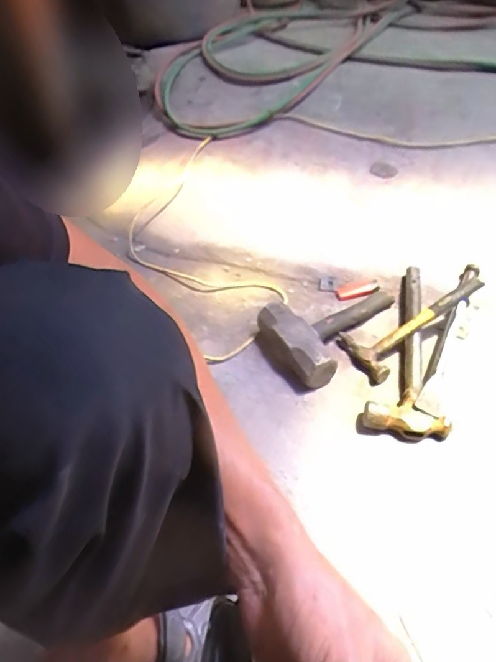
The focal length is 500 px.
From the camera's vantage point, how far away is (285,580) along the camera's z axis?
274 millimetres

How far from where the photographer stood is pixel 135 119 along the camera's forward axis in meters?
1.277

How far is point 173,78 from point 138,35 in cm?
29.1

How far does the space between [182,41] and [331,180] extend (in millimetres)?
635

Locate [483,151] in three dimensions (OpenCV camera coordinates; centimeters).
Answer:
(51.8, -39.4, 109.7)

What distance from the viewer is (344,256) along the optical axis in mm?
1243

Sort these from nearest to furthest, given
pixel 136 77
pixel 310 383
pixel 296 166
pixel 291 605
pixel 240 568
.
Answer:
pixel 291 605, pixel 240 568, pixel 310 383, pixel 296 166, pixel 136 77

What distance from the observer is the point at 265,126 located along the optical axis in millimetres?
1171

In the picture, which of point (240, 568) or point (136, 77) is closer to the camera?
point (240, 568)

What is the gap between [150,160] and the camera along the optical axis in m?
1.214

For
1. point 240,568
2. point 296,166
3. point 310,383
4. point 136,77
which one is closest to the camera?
point 240,568

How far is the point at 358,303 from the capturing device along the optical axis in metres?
0.871

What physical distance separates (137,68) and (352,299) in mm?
932

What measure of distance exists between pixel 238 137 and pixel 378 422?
748mm

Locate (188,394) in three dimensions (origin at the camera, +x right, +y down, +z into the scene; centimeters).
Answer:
(-2.6, 2.8, 22.1)

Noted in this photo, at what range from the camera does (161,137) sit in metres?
1.209

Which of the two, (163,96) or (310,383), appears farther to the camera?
(163,96)

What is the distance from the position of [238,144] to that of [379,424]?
734 mm

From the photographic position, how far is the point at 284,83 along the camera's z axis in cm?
125.0

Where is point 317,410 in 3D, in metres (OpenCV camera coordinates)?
(0.106, 0.121, 0.755)

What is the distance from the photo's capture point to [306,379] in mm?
762

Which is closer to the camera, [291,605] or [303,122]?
[291,605]

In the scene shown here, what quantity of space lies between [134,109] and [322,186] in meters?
0.532
